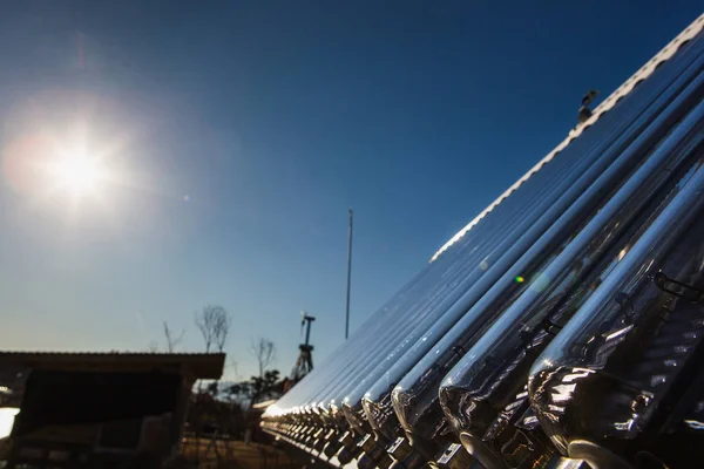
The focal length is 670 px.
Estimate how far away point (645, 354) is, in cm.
38.8
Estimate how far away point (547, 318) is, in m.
0.546
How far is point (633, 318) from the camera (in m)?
0.413
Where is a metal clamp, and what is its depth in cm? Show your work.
Location: (677, 287)
Edge pixels: (652, 277), (703, 298)
Apparent size = sqrt((703 - 652)**2 + (298 - 277)**2) = 55 px
Real size ~ 3.5 cm
Distance from the camera = focal length * real size / apparent size = 670 * 3.5 / 55 = 42.6 cm
